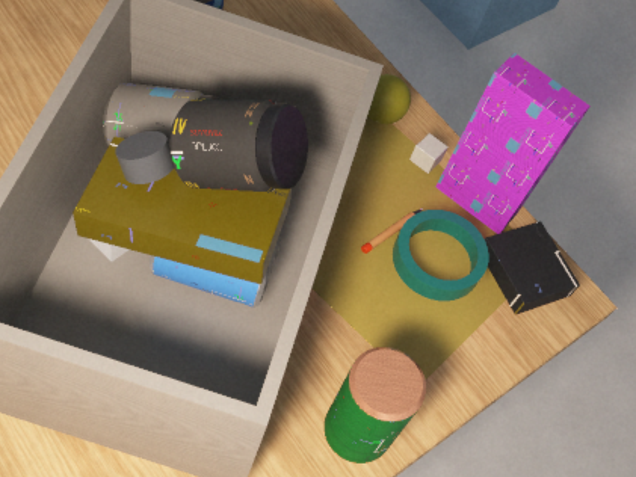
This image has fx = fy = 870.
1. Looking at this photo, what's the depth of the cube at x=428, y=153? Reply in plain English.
It's roughly 972 mm from the lens.
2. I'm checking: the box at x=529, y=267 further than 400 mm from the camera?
Yes.
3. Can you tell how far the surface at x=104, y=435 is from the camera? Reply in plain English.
The camera is 738 mm from the surface at x=104, y=435.
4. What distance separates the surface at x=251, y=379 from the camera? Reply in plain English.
That's 818 mm.
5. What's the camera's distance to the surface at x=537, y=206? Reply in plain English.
Estimated at 1931 mm.
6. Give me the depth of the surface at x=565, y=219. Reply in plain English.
It's 1925 mm away.
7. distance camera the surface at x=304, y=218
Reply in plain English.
Its depth is about 925 mm.
